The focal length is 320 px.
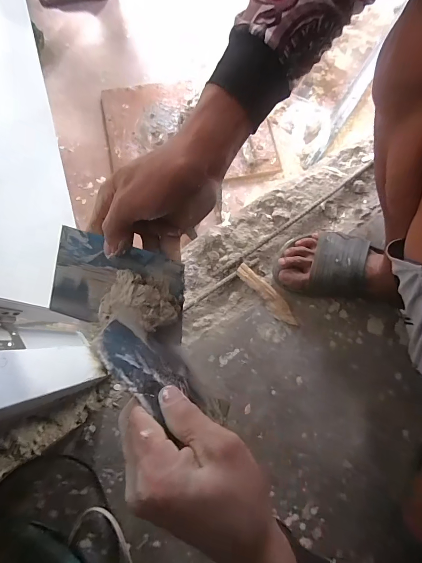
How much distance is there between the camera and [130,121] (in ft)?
3.20

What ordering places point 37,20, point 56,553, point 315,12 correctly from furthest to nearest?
point 37,20 > point 56,553 > point 315,12

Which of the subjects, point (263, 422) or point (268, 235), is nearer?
point (263, 422)

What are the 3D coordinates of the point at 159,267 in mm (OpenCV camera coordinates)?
(-47, -12, 289)

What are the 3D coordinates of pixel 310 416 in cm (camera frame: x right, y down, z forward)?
(17.6, 23.9, 56.0)

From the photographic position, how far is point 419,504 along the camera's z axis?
44.6 centimetres

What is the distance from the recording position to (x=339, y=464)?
1.781ft

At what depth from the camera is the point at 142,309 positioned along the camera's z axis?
0.942 ft

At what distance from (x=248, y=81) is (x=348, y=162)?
0.49 metres

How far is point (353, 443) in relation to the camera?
54.7 centimetres

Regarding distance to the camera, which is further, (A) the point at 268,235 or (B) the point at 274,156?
(B) the point at 274,156

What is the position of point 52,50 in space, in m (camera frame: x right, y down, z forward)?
(-0.509, -0.741, 1.013)

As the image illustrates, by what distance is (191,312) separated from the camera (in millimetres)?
605

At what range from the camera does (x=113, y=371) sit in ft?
0.73

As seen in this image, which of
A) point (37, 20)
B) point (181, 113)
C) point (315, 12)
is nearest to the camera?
point (315, 12)

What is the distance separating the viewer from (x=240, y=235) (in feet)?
2.06

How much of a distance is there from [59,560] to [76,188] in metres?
0.85

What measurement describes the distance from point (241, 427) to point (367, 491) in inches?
9.17

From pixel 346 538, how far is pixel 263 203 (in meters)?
0.60

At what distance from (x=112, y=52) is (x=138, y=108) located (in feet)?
0.98

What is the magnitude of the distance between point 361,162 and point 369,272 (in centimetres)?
28.6

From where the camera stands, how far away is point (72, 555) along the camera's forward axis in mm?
506

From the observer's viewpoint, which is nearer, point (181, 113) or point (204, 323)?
point (204, 323)
